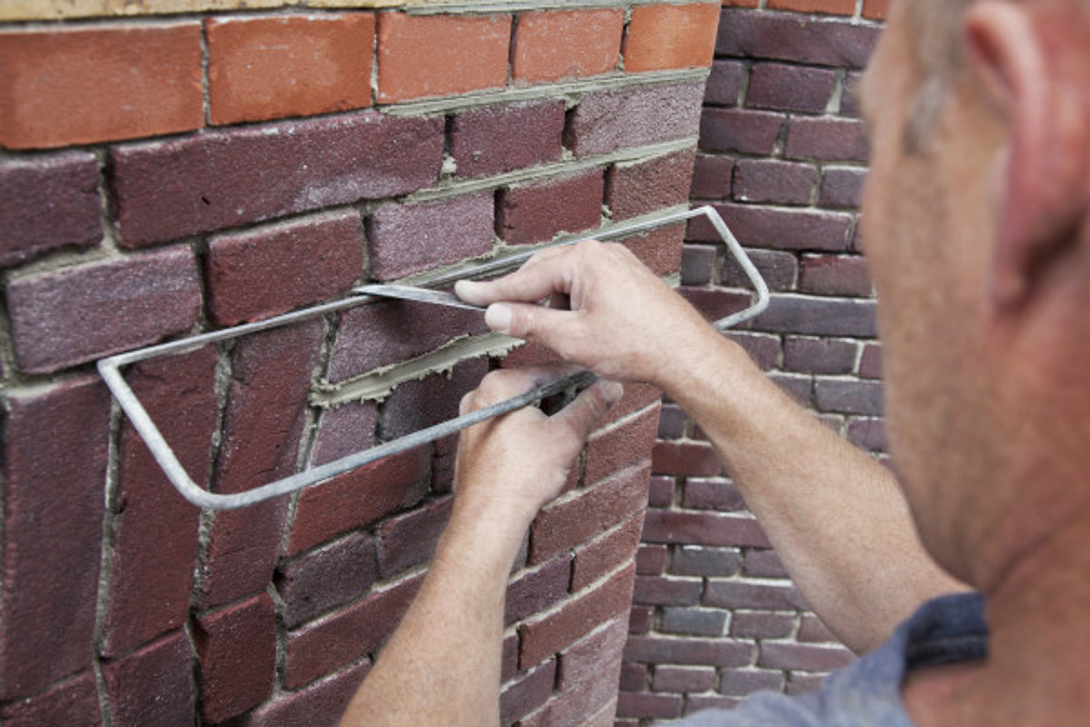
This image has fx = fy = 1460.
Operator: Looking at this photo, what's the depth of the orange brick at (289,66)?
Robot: 784 millimeters.
